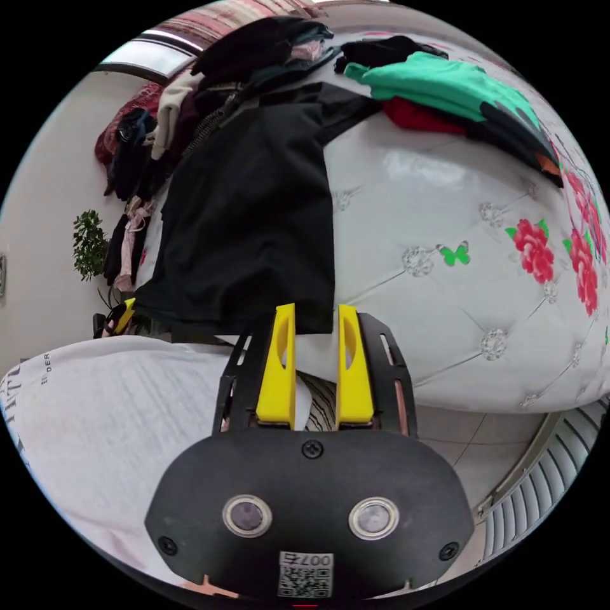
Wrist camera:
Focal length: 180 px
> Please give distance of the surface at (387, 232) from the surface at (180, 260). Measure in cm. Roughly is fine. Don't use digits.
Thirty-eight centimetres.
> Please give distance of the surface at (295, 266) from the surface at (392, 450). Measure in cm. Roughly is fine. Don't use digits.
Twenty centimetres.
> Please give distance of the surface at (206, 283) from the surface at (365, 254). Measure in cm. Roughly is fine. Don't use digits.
Twenty-five centimetres.
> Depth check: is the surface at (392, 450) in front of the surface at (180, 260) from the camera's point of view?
Yes.
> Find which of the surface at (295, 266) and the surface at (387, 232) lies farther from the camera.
The surface at (295, 266).
